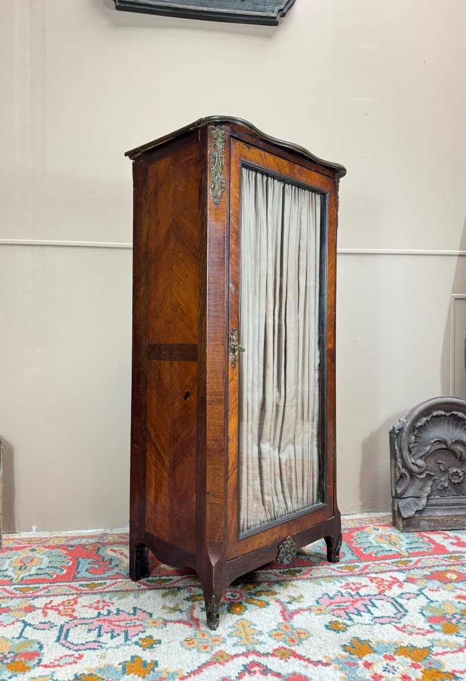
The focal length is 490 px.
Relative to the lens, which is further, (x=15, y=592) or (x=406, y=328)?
(x=406, y=328)

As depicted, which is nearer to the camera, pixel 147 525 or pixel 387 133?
pixel 147 525

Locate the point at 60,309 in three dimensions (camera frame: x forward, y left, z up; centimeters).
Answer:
(266, 93, 17)

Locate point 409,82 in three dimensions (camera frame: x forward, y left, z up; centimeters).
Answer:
(303, -108, 158)

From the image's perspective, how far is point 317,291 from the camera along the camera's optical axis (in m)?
2.25

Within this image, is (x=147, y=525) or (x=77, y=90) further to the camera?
(x=77, y=90)

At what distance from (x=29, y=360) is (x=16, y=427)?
365 mm

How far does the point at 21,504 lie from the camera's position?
2.64 metres

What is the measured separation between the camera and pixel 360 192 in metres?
2.98

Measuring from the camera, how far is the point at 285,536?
2.08 meters

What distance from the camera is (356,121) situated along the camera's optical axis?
9.77ft

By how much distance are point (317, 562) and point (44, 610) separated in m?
1.20

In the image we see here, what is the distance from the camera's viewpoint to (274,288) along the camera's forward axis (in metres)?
2.05

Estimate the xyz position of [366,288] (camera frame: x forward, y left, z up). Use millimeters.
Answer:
(2980, -807, 318)

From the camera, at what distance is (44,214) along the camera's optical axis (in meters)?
2.65

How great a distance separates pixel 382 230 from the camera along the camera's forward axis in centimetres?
301

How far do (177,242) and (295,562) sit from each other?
1.57 metres

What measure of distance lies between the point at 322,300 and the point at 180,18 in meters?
1.82

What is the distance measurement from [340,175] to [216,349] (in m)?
1.14

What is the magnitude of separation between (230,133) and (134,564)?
1802 millimetres

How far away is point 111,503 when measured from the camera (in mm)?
2721
